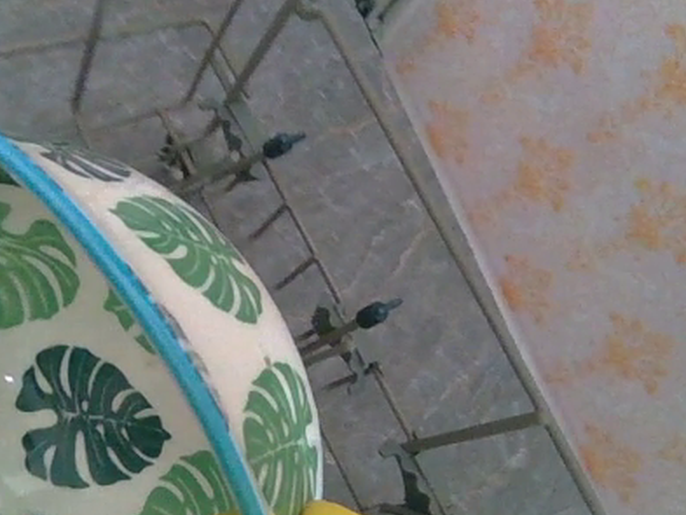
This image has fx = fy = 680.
1. Relative to the surface at (180,260), how far back does the surface at (484,466) sit?
346 mm
2. how far is it the surface at (678,407) to the surface at (171,480)
416 mm
3. What depth does the camera see the surface at (171,480) at?
140 mm
4. Check whether the distance from the camera to the surface at (309,112) exceeds 200 mm. True or false?
True
5. Taking 400 mm as the threshold, is the surface at (119,388) beyond it from the camera? True or false?
False
6. How far off is the surface at (79,336) from whoever took this picture?
142 mm
7. If I'm looking through this camera, how far away is the surface at (678,407)?
463 mm
8. What's the as-the-crow-flies distance from the surface at (180,260) to the surface at (484,466)?
384 mm
